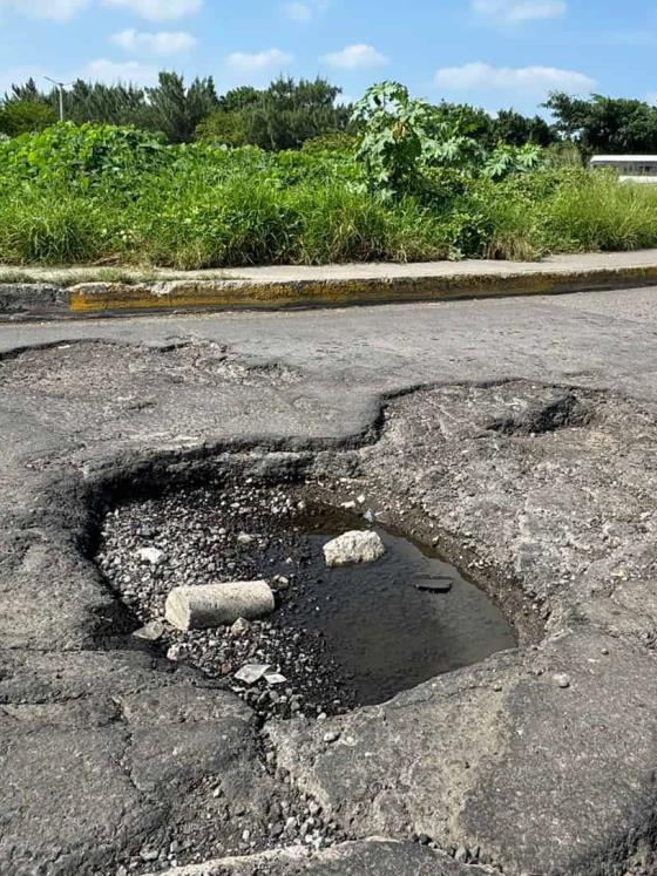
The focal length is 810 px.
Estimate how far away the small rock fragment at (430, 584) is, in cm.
235.6
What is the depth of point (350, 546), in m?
2.480
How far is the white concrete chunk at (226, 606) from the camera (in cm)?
207.8
